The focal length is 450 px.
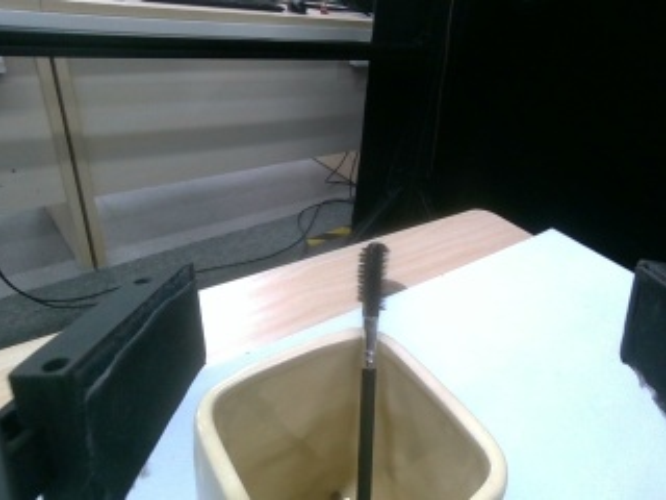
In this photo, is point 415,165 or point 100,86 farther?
point 415,165

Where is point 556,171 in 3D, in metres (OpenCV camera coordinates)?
(0.569, -0.198, 1.103)

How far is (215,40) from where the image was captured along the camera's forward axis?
0.894m

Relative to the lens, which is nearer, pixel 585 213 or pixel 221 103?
pixel 585 213

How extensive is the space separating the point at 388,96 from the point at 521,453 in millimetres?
1129

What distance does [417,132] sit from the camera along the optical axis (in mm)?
1367

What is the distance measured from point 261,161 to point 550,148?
0.934 meters

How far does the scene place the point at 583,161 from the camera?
1034 millimetres

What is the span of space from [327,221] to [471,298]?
1.490 meters

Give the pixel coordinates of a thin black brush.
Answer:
(373, 273)

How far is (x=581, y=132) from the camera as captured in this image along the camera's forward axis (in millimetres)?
1023

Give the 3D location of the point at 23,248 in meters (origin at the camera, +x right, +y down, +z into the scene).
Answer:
(-0.936, -0.003, 1.429)

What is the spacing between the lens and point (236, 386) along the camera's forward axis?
0.155 metres

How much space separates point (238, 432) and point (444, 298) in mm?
259

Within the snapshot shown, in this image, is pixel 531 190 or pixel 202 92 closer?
pixel 531 190

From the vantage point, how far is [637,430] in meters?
0.290

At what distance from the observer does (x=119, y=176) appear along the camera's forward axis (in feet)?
4.292

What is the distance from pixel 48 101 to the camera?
1.108m
